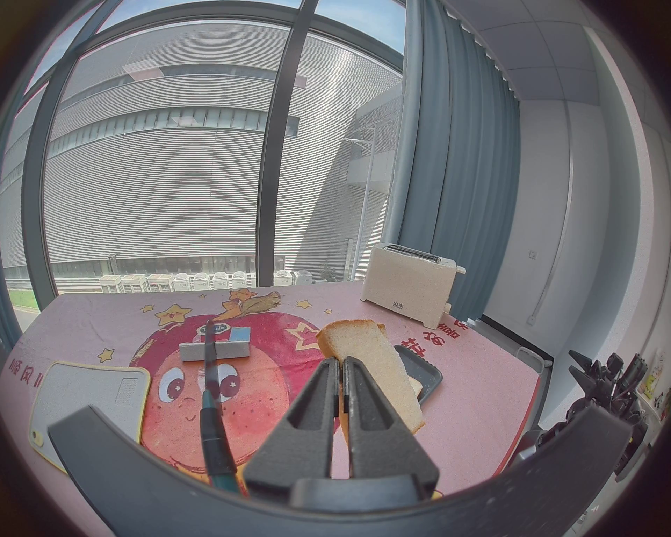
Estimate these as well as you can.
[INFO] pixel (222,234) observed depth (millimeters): 708
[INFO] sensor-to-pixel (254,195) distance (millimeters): 707
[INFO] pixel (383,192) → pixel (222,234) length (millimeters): 826
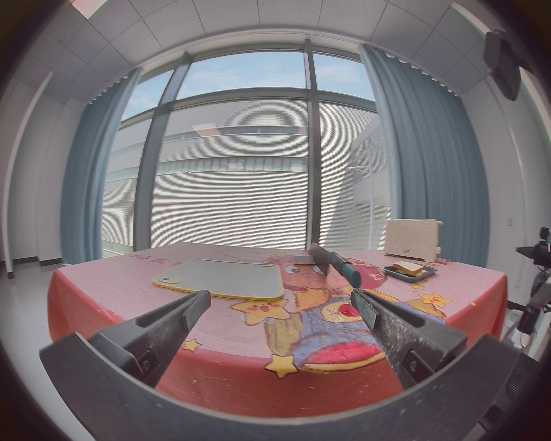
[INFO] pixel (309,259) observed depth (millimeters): 459
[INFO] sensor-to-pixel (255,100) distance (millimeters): 1098
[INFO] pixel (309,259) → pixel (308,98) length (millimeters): 1298
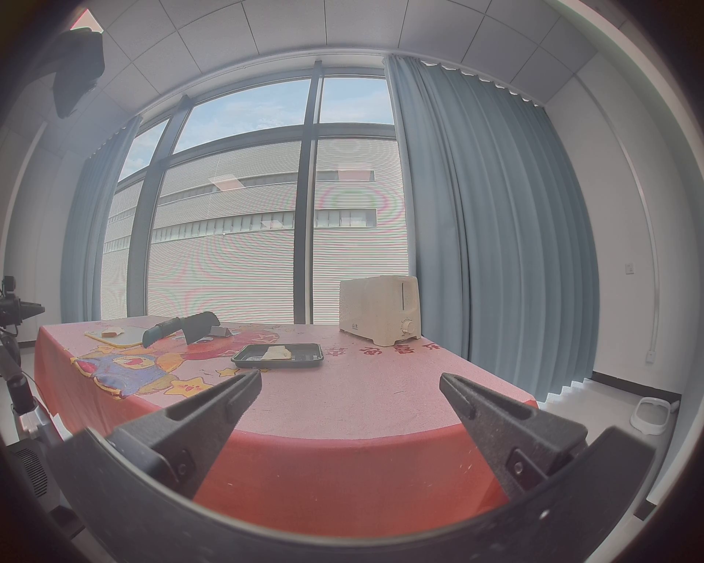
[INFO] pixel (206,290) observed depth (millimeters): 1077
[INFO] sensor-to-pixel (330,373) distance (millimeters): 279
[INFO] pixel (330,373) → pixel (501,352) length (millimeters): 1135
